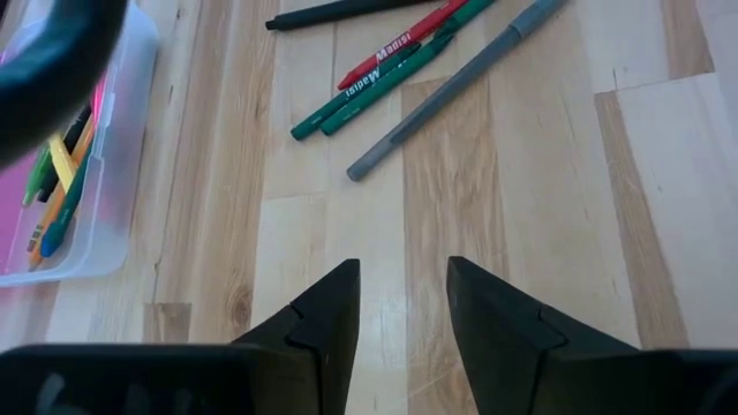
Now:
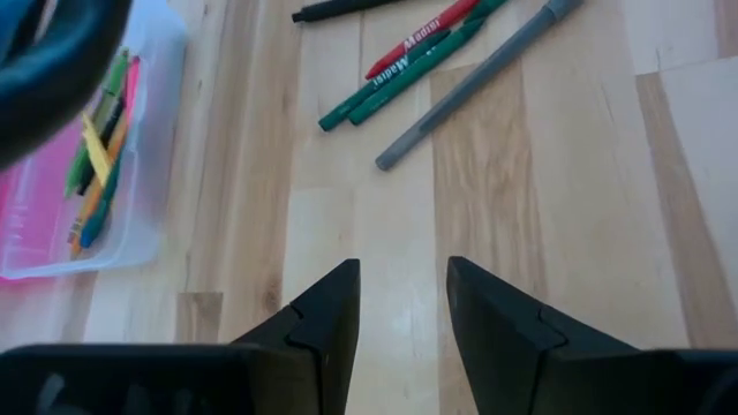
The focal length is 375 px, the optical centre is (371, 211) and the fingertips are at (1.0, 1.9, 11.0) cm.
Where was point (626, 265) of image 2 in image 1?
[585, 277]
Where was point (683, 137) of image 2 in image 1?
[637, 154]
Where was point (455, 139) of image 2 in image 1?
[425, 151]
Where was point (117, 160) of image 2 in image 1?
[81, 167]
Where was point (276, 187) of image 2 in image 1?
[247, 196]
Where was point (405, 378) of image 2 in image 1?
[375, 387]
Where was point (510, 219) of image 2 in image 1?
[477, 229]
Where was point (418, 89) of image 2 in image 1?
[389, 101]
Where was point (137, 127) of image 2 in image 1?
[104, 133]
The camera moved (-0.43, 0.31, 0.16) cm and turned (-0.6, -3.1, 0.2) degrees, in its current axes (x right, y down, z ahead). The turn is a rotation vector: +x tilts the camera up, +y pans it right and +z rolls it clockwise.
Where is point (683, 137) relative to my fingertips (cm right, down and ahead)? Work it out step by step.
In image 1: (637, 154)
Lens distortion: small
With the camera's turn undone = (637, 154) rotated by (0.6, 3.1, -0.2) degrees = (669, 147)
Parallax in x = 669 - 683 = -14 px
Pixels from centre = 669 - 371 = 298 px
Depth = (focal length · move right - pixels from centre · move ahead) / parallax = (375 · (-0.43) - 298 · 0.16) / (-14) = (-161.25 - 47.68) / (-14) = -208.93 / (-14) = 14.9 cm
Right of the camera ≈ 12.6 cm
Down from the camera ≈ -3.0 cm
Offset = (right, down, depth) - fingertips = (12.6, -3.0, 14.9) - (1.0, 1.9, 11.0) = (11.6, -4.9, 3.9) cm
Is that point where the fingertips would close? no
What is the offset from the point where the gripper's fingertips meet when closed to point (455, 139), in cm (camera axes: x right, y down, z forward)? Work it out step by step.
In image 1: (425, 151)
Lens distortion: small
With the camera's turn undone = (425, 151) rotated by (0.6, 3.1, -0.2) degrees = (446, 146)
Parallax in x = 446 - 455 = -9 px, too small to triangulate
Depth by eye ≈ 18.6 cm
Right of the camera = (x - centre x) · depth / focal length = (455 - 371) · 18.6 / 375 = 4.2 cm
Down from the camera = (y - centre y) · depth / focal length = (139 - 211) · 18.6 / 375 = -3.6 cm
Offset = (right, down, depth) - fingertips = (4.2, -3.6, 18.6) - (1.0, 1.9, 11.0) = (3.2, -5.5, 7.6) cm
Is that point where the fingertips would close? no
